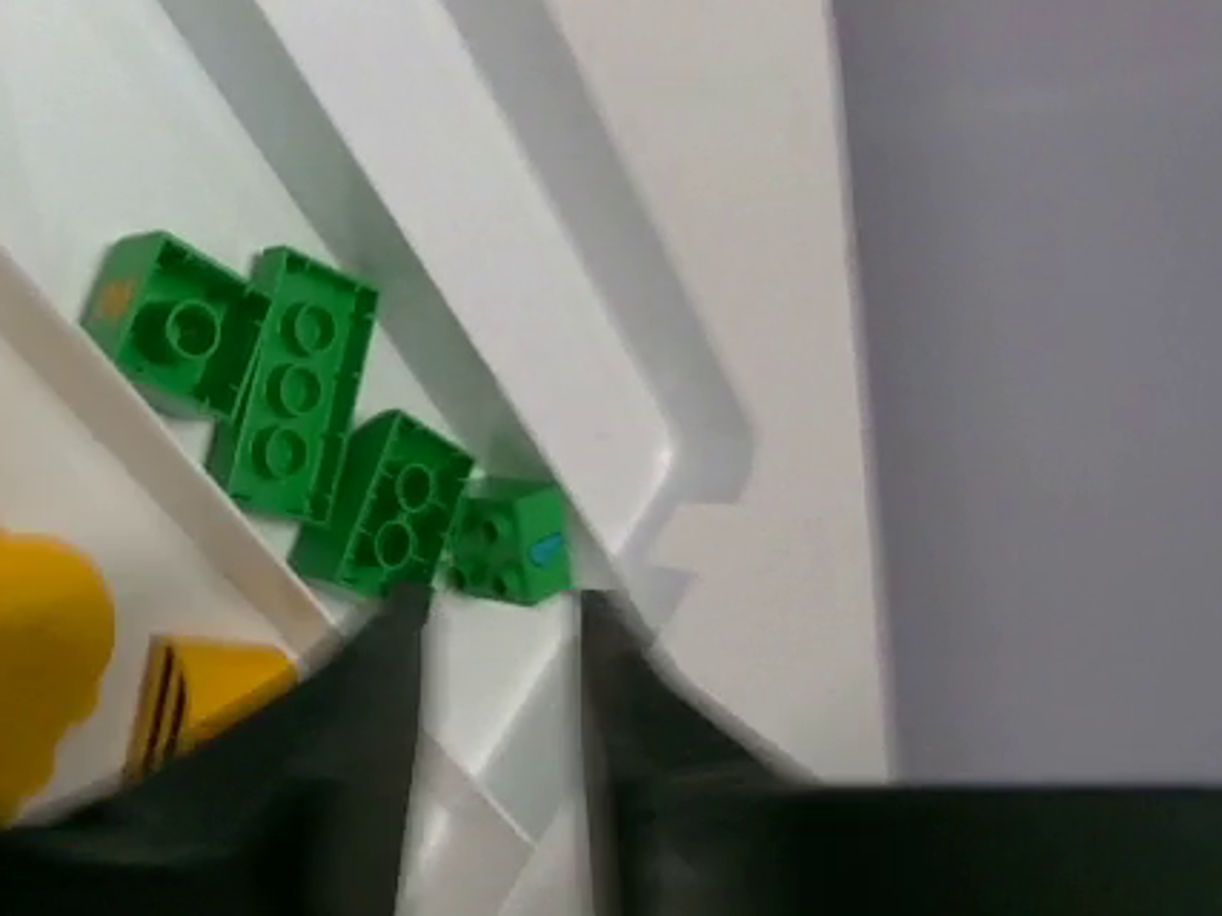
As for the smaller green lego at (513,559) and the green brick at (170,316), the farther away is the smaller green lego.
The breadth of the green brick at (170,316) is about 0.037 metres.
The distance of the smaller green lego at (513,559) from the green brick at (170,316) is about 0.117 metres.
